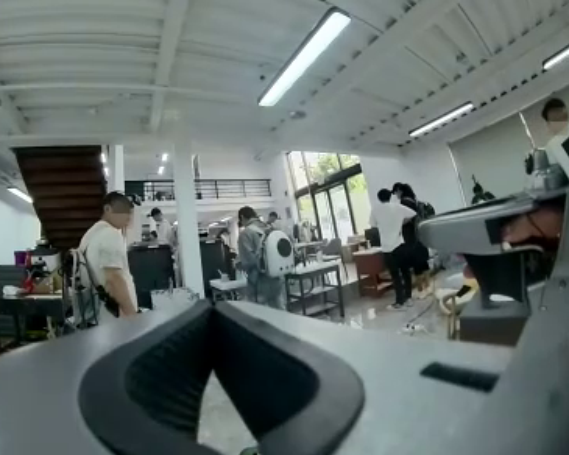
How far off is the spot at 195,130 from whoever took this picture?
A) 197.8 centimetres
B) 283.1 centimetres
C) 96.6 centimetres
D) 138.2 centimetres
B

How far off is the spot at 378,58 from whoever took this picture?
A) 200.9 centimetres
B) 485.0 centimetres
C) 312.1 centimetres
A

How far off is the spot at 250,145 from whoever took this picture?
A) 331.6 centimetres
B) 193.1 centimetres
A

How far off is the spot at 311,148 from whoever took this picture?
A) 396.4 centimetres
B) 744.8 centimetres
A

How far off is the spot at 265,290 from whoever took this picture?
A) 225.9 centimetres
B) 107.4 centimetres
A

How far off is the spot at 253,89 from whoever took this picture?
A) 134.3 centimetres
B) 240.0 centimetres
B

